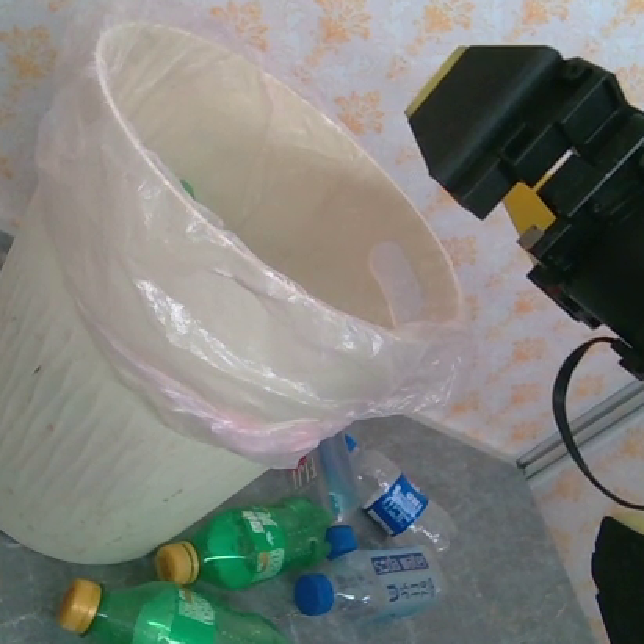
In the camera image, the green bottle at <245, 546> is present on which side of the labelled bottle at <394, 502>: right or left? left
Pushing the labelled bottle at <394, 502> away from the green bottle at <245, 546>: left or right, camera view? right
